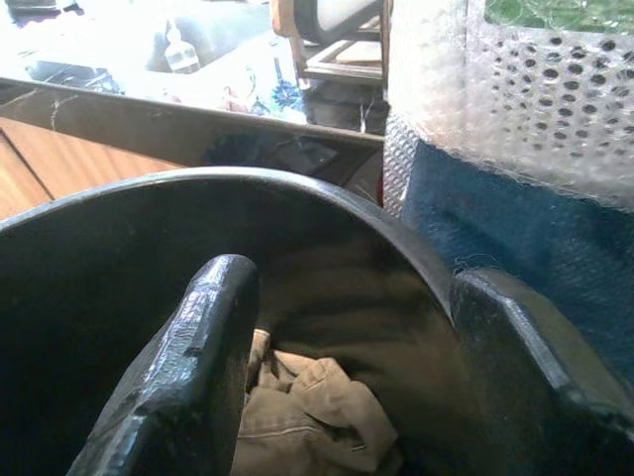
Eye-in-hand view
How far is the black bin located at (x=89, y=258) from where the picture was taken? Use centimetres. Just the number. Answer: 23.6
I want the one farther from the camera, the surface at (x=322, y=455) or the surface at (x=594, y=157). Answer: surface at (x=322, y=455)
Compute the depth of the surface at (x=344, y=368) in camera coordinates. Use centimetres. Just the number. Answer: 26.1
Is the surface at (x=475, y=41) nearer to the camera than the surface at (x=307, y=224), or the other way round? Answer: surface at (x=475, y=41)
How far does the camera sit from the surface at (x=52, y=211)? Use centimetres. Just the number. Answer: 21.1
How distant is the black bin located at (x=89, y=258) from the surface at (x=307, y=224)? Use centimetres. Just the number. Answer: 13.4
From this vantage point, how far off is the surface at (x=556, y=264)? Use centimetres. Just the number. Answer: 21.3
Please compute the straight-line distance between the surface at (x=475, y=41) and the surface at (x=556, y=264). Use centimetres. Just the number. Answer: 12.3
